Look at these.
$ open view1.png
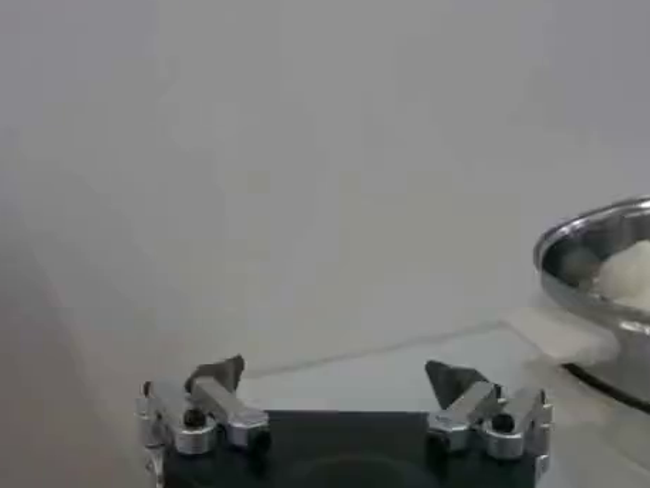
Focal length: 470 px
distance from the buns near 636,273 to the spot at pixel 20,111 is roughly 77.5 cm
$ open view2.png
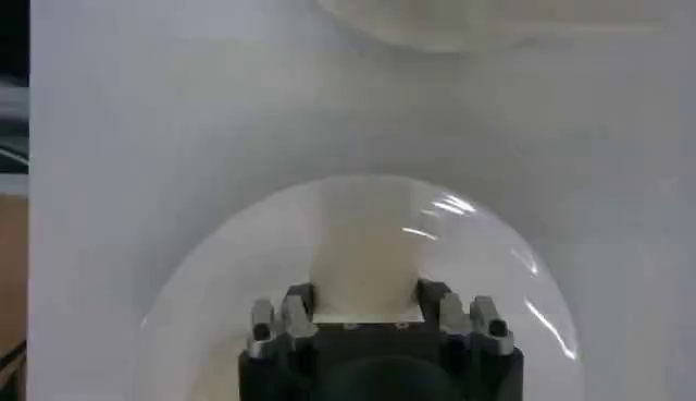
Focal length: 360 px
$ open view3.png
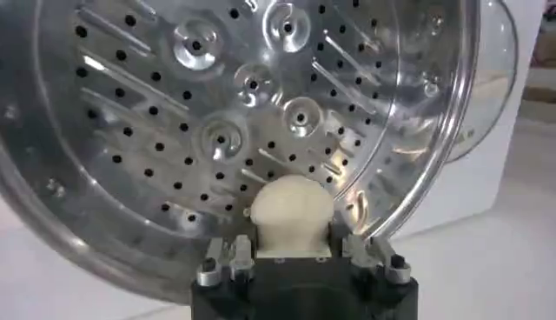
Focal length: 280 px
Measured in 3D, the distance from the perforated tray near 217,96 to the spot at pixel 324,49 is 9.8 cm.
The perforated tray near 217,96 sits 22.1 cm from the camera.
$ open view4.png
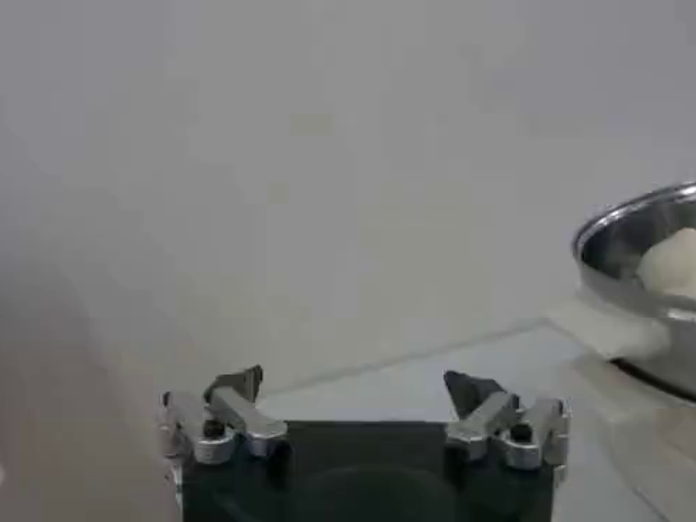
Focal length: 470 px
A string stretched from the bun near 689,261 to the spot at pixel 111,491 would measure 94.1 cm.
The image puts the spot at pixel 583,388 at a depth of 36.6 cm.
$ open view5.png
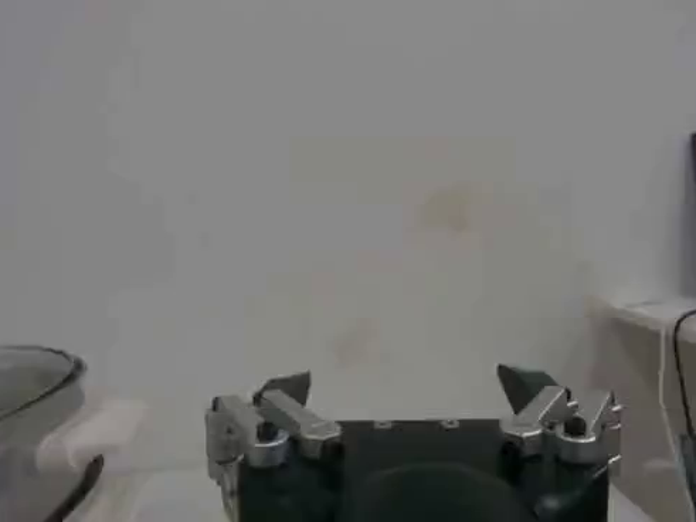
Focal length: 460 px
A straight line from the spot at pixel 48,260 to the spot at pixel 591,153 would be 79.5 cm long.
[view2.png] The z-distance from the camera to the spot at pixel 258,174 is 24.7 cm.
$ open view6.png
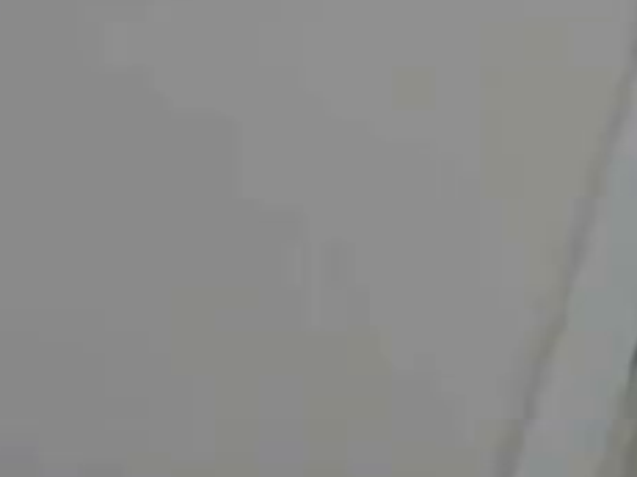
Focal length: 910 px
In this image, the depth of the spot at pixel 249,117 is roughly 55.6 cm.
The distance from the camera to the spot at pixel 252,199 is 56.6 cm.
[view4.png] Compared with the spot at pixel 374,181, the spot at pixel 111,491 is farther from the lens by 16.6 cm.
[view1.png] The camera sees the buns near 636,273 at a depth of 42.8 cm.
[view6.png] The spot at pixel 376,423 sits 59.8 cm from the camera.
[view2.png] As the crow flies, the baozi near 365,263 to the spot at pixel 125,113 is 19.0 cm.
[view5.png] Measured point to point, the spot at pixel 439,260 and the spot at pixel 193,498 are 44.7 cm apart.
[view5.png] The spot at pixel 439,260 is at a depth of 69.0 cm.
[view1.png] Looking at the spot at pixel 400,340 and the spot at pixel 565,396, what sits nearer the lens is the spot at pixel 565,396.
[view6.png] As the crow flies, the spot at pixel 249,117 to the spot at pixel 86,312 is 15.6 cm.
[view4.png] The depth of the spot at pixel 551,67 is 62.6 cm.
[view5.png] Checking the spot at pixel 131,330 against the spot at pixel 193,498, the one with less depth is the spot at pixel 193,498.
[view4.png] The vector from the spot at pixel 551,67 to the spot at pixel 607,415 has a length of 47.6 cm.
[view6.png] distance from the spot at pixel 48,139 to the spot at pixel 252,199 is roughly 12.1 cm
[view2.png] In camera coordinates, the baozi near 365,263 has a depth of 24.0 cm.
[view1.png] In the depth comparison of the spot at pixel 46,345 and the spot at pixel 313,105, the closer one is the spot at pixel 313,105.
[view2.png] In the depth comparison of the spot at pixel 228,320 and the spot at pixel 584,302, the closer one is the spot at pixel 228,320.
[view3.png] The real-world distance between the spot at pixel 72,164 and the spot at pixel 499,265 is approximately 61.1 cm.
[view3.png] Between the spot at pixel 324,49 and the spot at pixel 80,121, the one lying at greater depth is the spot at pixel 324,49.
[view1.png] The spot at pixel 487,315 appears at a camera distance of 74.1 cm.
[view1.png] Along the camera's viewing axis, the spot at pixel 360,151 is 66.9 cm out.
